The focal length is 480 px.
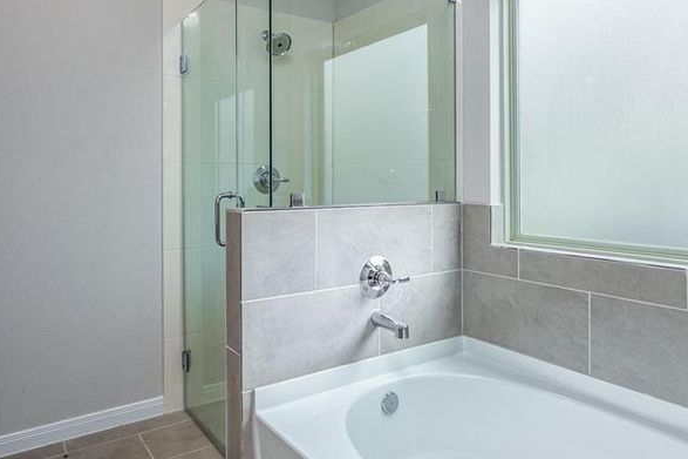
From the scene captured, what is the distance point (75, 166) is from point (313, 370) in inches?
56.0

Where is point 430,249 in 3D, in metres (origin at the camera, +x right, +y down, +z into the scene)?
(0.36, 0.08, 2.05)

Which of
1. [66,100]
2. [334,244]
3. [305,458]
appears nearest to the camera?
[305,458]

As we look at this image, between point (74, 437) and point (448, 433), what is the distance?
166 centimetres

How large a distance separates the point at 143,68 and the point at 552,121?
188cm

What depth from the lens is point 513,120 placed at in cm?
202

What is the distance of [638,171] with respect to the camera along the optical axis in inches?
64.8

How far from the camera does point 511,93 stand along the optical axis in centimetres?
201

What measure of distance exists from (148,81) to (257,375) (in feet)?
5.00

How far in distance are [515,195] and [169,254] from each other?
65.7 inches

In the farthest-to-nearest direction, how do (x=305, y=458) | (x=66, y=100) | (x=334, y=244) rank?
(x=66, y=100)
(x=334, y=244)
(x=305, y=458)

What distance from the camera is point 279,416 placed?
63.0 inches

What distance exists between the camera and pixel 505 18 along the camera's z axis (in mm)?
1986

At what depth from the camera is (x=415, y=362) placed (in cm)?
201

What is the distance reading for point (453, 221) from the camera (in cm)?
212

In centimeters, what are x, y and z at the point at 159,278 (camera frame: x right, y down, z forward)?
(-92, 24, 243)

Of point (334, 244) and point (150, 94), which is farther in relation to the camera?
point (150, 94)

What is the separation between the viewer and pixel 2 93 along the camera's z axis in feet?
6.48

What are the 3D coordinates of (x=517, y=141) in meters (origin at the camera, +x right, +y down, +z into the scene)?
(0.73, -0.38, 2.02)

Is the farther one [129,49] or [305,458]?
[129,49]

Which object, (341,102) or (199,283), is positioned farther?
(199,283)

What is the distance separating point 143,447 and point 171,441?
0.38ft

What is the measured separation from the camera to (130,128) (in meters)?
2.27
